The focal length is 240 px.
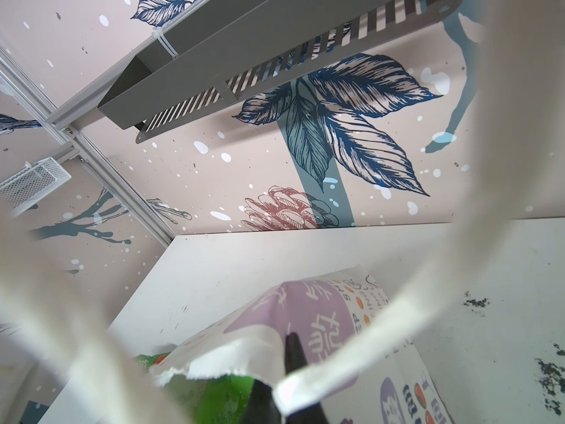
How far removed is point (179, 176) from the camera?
2.041 ft

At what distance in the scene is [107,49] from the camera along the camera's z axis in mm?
441

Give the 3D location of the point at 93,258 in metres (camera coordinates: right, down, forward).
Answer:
(-0.522, 0.121, 0.659)

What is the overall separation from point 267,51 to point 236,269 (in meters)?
0.457

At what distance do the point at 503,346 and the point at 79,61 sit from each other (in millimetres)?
824

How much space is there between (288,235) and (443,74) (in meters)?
0.398

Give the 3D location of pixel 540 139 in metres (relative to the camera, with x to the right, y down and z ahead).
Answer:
(0.342, -0.091, 0.312)

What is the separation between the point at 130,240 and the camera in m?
0.743

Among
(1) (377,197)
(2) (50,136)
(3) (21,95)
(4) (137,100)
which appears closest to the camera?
(4) (137,100)

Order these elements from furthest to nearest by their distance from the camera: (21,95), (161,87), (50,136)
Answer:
(50,136)
(21,95)
(161,87)

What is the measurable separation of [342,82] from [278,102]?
4.38 inches

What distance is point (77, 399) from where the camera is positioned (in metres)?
0.498

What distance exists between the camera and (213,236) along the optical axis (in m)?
0.702

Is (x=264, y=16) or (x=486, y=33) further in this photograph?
(x=486, y=33)

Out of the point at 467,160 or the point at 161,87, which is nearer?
the point at 161,87

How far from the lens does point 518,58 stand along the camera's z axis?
0.256 m

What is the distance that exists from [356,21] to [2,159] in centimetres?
76.1

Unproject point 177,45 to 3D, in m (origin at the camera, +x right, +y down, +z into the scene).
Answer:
(-0.151, -0.222, 0.336)

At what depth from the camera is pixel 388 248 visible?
17.14 inches

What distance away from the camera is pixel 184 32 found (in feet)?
1.048

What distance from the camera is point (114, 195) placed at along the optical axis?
28.04 inches

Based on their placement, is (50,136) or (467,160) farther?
(50,136)

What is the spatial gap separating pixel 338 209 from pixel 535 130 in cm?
31.0
